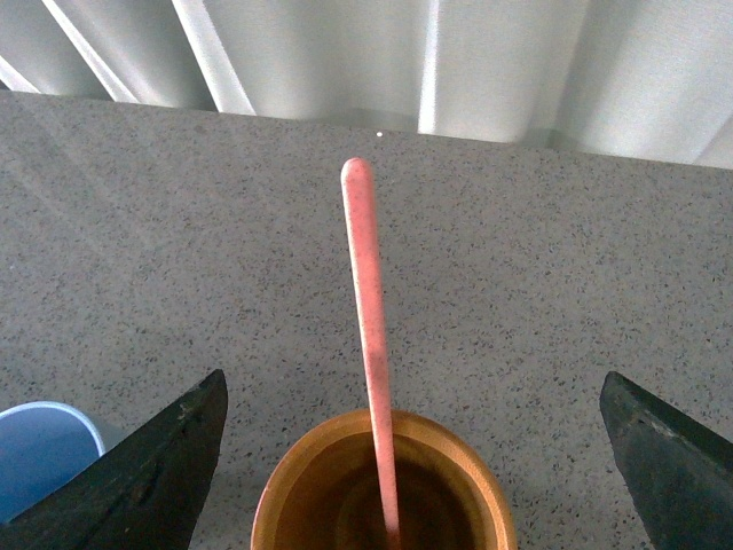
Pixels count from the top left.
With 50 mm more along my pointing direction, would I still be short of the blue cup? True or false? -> True.
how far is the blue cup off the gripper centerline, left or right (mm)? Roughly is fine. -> 157 mm to the left.
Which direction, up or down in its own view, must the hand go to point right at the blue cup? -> Down.
